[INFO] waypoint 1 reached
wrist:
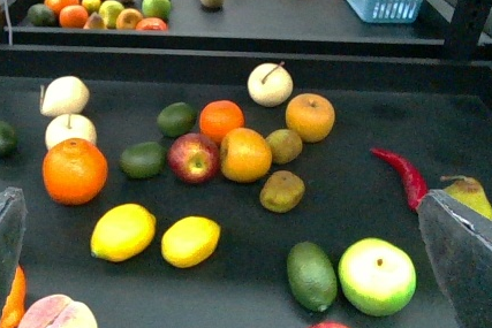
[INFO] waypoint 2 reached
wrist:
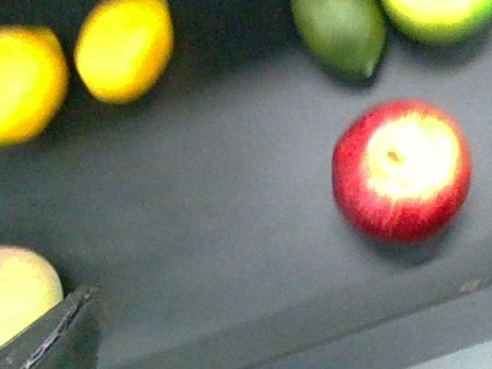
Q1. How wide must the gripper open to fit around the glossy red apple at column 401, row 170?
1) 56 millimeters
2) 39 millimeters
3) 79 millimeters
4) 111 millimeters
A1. 3)

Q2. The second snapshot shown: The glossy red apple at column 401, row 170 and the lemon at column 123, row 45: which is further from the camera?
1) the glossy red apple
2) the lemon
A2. 2)

